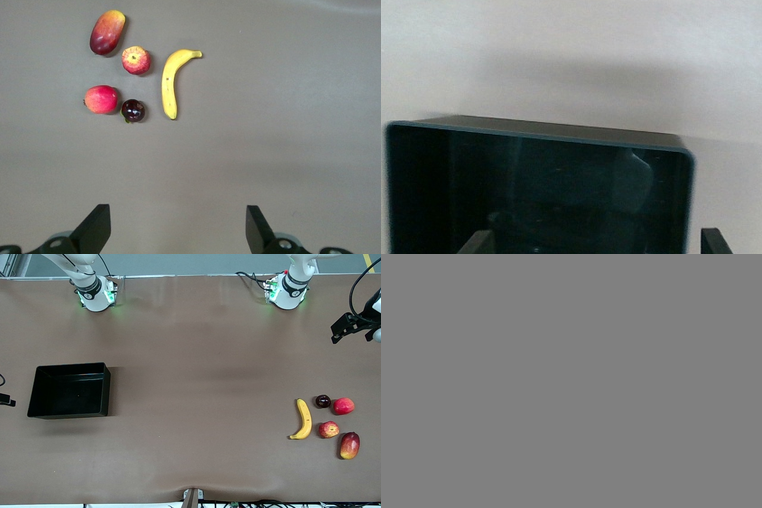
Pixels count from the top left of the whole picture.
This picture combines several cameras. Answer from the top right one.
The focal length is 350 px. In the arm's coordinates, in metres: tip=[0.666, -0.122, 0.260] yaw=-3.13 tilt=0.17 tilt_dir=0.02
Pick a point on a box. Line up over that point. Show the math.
Box: pixel (539, 205)
Spot straight below the gripper: (646, 134)
Error right in the image ≈ -0.140 m
Error up in the image ≈ -0.099 m
Image right, in the arm's axes = (cos(yaw), sin(yaw)) = (cos(-3.13), sin(-3.13)) = (-1.000, -0.012)
Image up, in the arm's axes = (-sin(yaw), cos(yaw)) = (0.012, -1.000)
Move = error right · image right + error up · image up = -0.140 · (-1.000, -0.012) + (-0.099) · (0.012, -1.000) = (0.139, 0.101) m
Target = tip + move = (0.666, -0.122) + (0.139, 0.101) = (0.805, -0.021) m
Length of the move = √(0.139² + 0.101²) = 0.172 m
Already lined up (within 0.02 m)? 0.172 ≥ 0.02, so no
